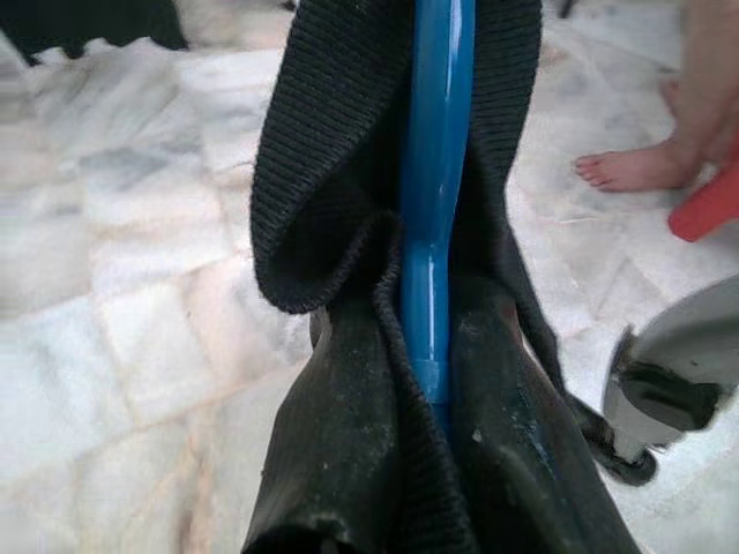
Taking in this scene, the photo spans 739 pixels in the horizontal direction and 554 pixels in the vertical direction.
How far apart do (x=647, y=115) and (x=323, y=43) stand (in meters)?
1.154

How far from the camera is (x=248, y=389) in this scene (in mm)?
785

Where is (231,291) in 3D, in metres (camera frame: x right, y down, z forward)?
(-0.251, 0.019, 0.854)

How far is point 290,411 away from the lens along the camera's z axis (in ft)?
0.206

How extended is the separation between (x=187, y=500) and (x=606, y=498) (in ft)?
2.597

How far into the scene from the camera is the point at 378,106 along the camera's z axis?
7.9 centimetres

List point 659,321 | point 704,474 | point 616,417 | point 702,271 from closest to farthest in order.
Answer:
point 659,321 → point 616,417 → point 704,474 → point 702,271

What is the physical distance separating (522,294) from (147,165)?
103.5cm

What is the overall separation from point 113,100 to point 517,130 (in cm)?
119.4

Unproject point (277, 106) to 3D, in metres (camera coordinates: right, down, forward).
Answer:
(-0.015, -0.029, 0.077)

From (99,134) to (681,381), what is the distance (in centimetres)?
112.1

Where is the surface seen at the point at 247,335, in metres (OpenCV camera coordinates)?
(-0.213, 0.096, 0.821)

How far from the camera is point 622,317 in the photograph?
83.3 centimetres

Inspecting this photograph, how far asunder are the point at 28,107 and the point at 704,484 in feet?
4.880

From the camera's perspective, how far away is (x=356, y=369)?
6.3 cm

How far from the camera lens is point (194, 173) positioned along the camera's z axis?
3.138 feet

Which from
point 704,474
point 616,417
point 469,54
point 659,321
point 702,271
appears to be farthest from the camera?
point 702,271

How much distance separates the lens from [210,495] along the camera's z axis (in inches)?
28.45

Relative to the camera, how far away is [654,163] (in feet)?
2.938

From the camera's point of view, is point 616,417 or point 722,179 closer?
point 616,417

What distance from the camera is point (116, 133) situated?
100.5cm

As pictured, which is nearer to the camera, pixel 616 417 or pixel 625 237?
pixel 616 417

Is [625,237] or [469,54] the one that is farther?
[625,237]
